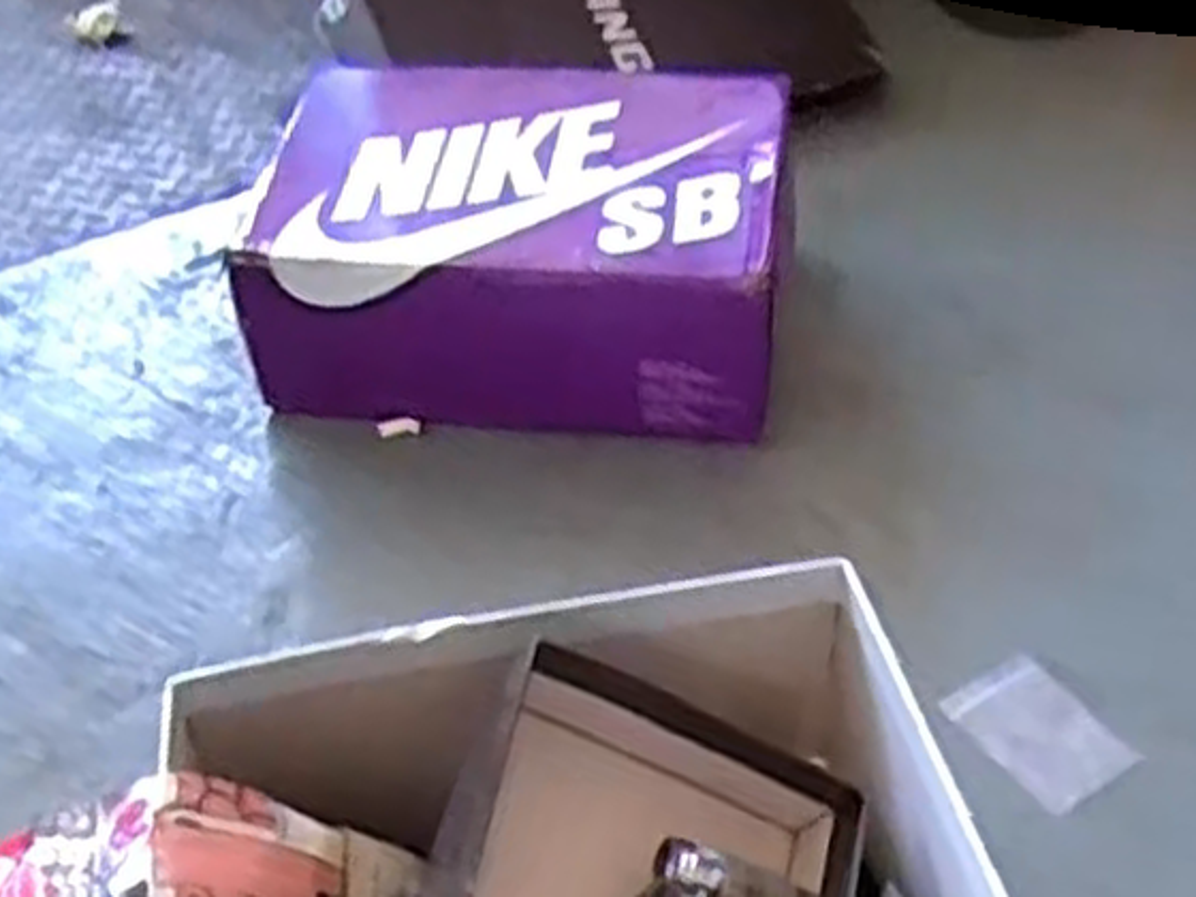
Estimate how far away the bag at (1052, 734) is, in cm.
76.9
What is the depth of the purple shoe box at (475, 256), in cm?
97.6
